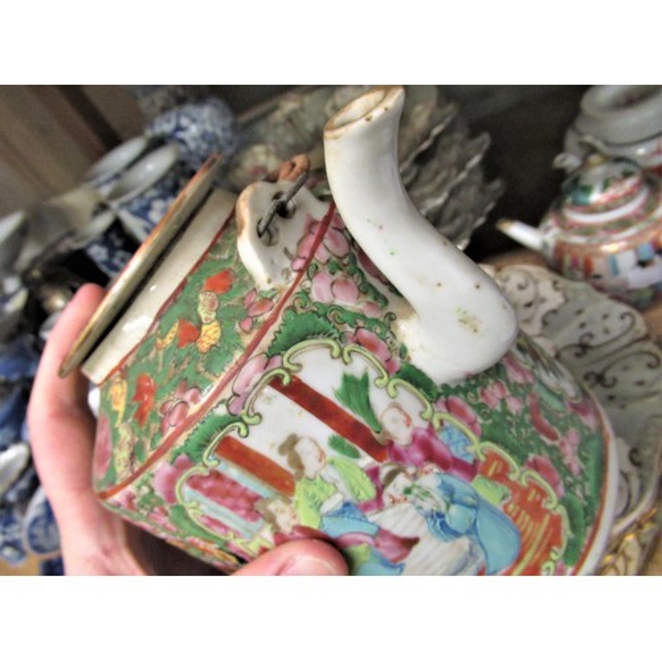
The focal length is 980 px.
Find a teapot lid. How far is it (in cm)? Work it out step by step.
Position in the image: (142, 265)
Endpoints: (62, 376), (219, 156)
Apparent size = √((219 − 62)² + (376 − 156)²) = 270 px
Real size ≈ 7.9 cm
Depth = focal length × real size ÷ apparent size = 980 × 7.9 ÷ 270 = 28.7 cm
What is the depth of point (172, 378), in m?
0.281
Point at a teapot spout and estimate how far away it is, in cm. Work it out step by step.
Position in the image: (412, 248)
Endpoints: (340, 110), (478, 370)
Apparent size = √((478 − 340)² + (370 − 110)²) = 294 px
Real size ≈ 7.9 cm
Depth = focal length × real size ÷ apparent size = 980 × 7.9 ÷ 294 = 26.3 cm
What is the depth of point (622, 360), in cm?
40.0
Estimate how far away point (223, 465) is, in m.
0.276
